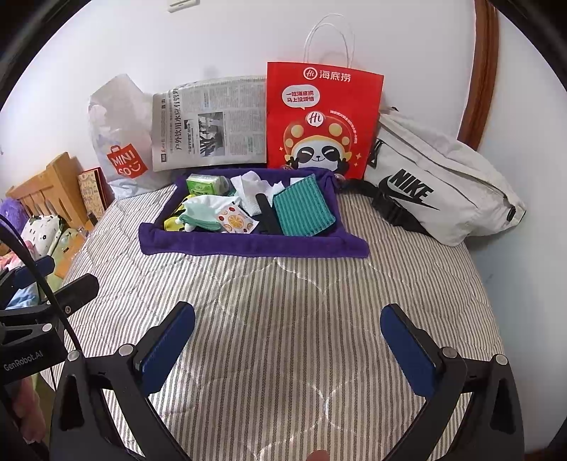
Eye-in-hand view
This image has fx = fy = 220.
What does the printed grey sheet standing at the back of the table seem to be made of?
Newspaper

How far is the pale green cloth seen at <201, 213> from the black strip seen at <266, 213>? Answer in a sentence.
I'd say 4.6 inches.

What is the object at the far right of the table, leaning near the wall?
It is a white Nike bag with a black strap.

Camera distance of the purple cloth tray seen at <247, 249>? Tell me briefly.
Depth: 13.4 inches.

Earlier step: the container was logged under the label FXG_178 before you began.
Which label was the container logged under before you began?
FXG_178

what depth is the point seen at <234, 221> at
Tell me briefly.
Roughly 14.3 inches from the viewpoint.

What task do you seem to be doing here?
You seem to be sorting or picking up small items from a container on a table.

